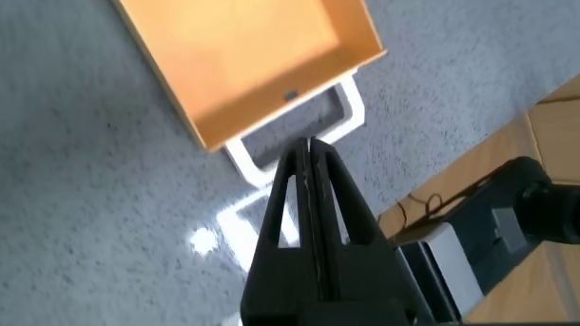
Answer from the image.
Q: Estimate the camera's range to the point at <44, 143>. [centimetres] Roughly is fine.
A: Roughly 25 cm.
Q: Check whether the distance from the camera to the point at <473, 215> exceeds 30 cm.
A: yep
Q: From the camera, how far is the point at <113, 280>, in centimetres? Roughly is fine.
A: Around 27 cm.
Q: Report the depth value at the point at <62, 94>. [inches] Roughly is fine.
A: It's about 10 in away.
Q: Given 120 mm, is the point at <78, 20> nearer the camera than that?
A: nope
